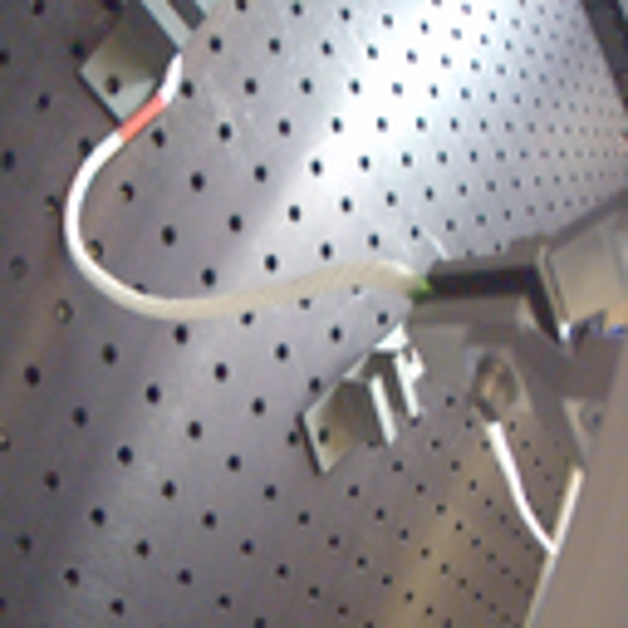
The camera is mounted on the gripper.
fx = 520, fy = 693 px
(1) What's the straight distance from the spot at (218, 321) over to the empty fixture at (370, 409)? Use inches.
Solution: ~3.4in
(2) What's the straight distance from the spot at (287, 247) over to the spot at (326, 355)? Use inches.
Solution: ~1.9in
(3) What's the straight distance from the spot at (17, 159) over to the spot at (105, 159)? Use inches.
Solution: ~1.6in
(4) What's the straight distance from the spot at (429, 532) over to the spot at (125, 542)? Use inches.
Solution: ~7.8in
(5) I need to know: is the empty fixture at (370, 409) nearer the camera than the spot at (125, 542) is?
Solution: No.
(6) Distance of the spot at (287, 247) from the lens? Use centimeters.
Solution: Around 26.6cm.
